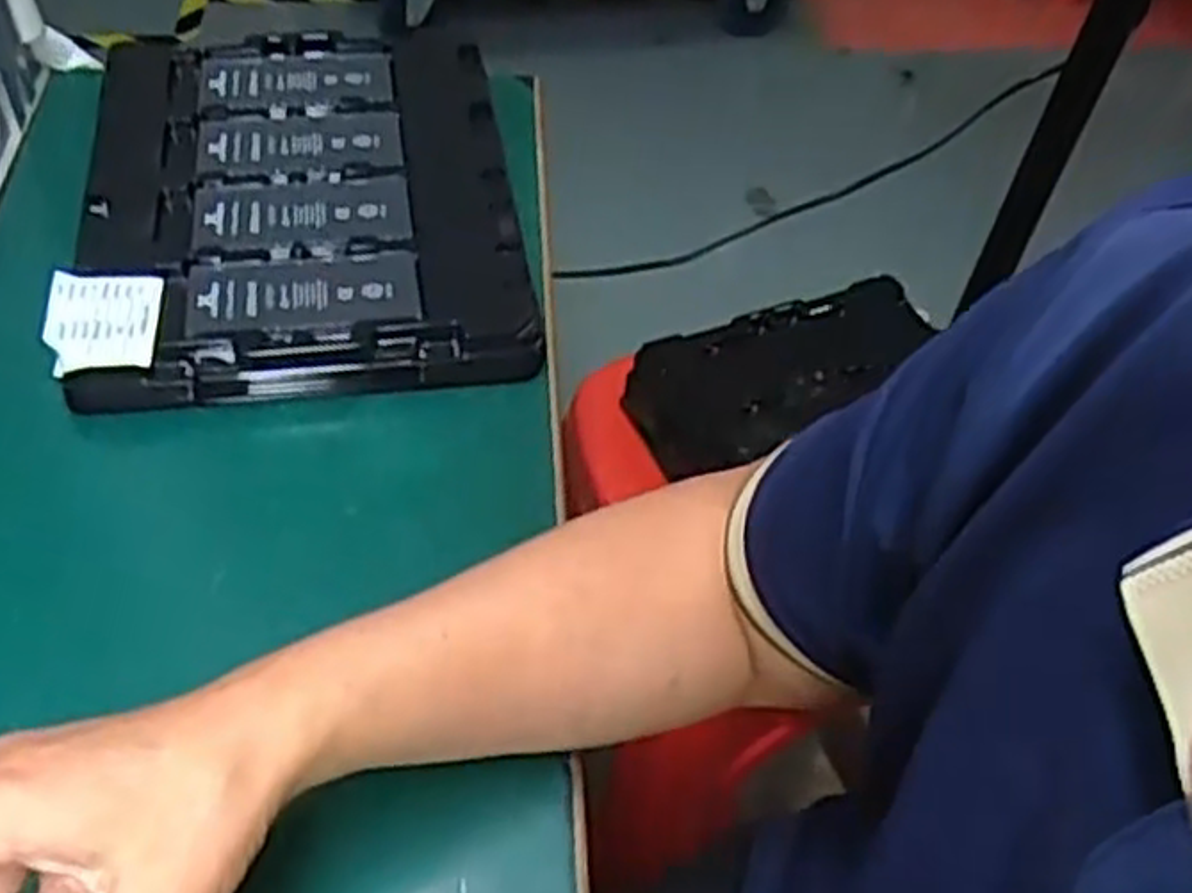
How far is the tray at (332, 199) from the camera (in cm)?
63.6
